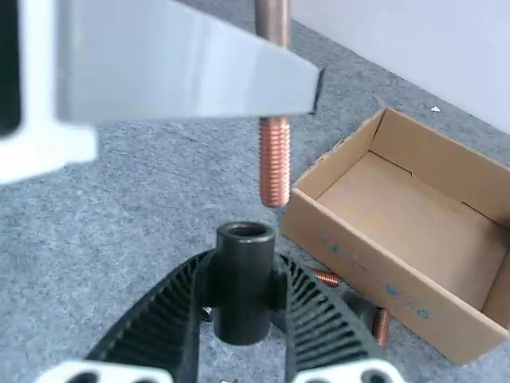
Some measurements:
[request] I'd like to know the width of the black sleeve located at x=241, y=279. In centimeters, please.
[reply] 2 centimeters.
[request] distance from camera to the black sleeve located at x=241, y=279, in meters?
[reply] 0.11 meters.
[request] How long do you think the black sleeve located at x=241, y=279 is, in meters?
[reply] 0.04 meters.
